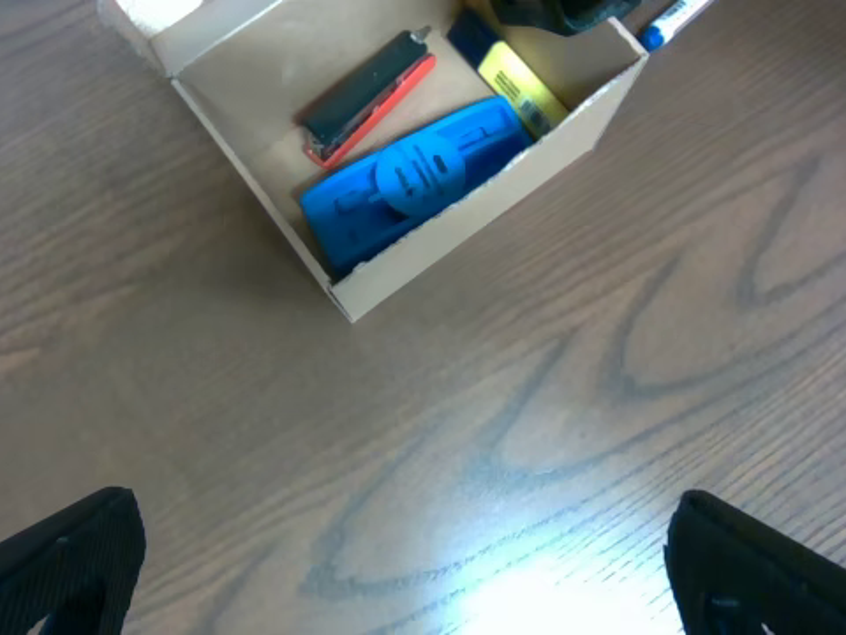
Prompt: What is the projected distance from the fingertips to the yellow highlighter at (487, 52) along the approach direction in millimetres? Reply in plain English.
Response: I'd say 329 mm.

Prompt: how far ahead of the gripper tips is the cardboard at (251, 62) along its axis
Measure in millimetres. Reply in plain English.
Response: The cardboard at (251, 62): 264 mm.

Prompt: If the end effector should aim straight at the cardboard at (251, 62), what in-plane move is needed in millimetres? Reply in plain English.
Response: I'd say 79 mm to the left and 61 mm up.

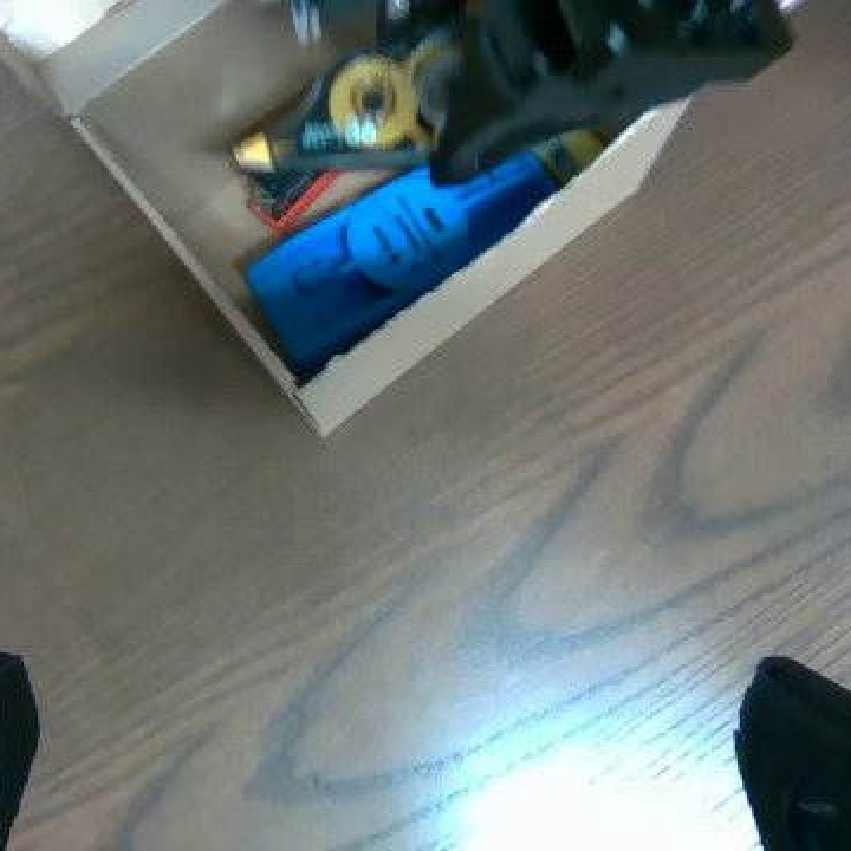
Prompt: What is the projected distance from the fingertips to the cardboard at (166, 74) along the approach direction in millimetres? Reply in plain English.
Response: I'd say 361 mm.

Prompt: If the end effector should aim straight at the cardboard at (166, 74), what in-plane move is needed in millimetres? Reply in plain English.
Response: I'd say 109 mm to the left and 62 mm up.

